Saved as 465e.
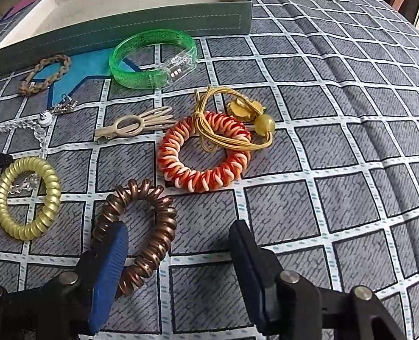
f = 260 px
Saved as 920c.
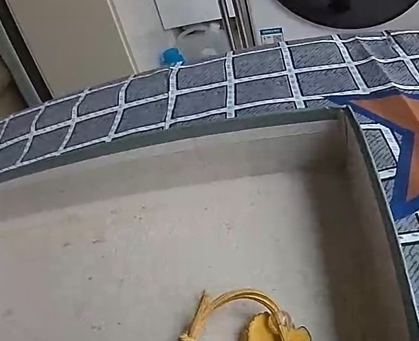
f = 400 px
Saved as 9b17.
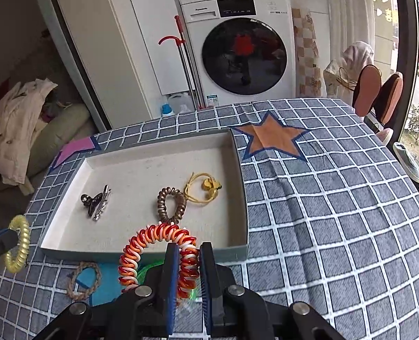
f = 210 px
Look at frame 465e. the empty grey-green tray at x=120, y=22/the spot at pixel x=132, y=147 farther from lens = the empty grey-green tray at x=120, y=22
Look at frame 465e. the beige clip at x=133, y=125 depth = 16.8 centimeters
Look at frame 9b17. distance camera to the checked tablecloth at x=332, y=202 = 25.6 centimeters
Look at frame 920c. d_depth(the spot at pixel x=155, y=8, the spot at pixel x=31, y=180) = 94.9 centimeters
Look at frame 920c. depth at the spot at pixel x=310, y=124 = 17.9 centimeters
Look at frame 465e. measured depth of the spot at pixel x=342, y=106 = 17.8 centimeters
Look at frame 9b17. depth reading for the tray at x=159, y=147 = 36.9 centimeters
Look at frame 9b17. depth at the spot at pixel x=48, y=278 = 21.9 centimeters
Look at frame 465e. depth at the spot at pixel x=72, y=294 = 6.6 centimeters
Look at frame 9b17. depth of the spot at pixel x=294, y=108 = 44.3 centimeters
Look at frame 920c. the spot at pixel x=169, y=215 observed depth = 19.5 centimeters
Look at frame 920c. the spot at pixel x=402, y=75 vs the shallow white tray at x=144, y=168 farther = the spot at pixel x=402, y=75
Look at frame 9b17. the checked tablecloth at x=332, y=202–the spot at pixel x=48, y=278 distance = 42.5 centimeters
